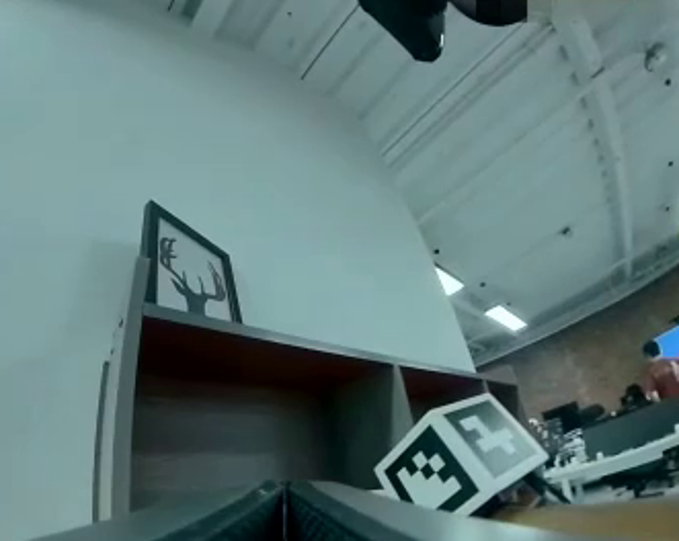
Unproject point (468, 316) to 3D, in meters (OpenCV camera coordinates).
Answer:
(1.684, 0.559, 3.960)

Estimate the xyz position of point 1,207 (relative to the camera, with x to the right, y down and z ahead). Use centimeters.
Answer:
(-42.1, -10.4, 25.7)

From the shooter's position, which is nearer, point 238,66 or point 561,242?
point 238,66

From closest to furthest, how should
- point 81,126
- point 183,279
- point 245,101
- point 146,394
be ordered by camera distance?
1. point 146,394
2. point 183,279
3. point 81,126
4. point 245,101

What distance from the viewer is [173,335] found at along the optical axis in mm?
229

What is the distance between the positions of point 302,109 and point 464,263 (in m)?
2.457

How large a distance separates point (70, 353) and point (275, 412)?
26.7 centimetres

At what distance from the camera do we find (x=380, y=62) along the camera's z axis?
60.64 inches

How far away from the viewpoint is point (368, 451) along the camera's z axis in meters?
0.361

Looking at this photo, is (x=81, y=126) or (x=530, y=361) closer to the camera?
(x=81, y=126)

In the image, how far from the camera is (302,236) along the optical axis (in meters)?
0.670

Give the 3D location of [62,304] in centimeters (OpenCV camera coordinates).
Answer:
(-30.9, 2.8, 26.2)

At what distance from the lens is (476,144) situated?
2053 millimetres

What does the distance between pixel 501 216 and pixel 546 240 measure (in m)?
0.828

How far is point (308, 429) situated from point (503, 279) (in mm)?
3657

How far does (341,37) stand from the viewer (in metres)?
1.403

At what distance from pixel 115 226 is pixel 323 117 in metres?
1.097

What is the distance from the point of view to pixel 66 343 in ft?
0.802

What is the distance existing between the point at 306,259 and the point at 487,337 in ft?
15.150

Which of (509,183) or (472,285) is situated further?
(472,285)

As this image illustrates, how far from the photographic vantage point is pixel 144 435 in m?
0.248

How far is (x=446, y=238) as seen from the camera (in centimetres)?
278.2

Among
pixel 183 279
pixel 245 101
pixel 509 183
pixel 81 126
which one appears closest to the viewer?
pixel 183 279
